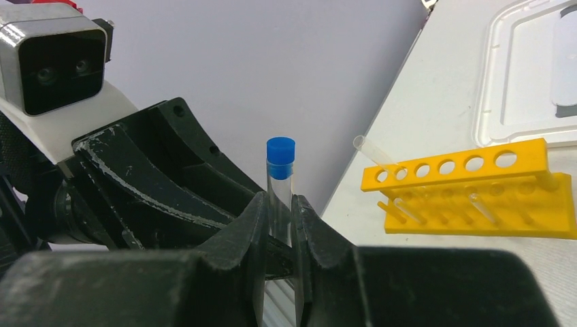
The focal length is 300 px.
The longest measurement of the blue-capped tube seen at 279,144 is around 5.1 centimeters.
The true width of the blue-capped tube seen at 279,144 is 1.2 centimeters.
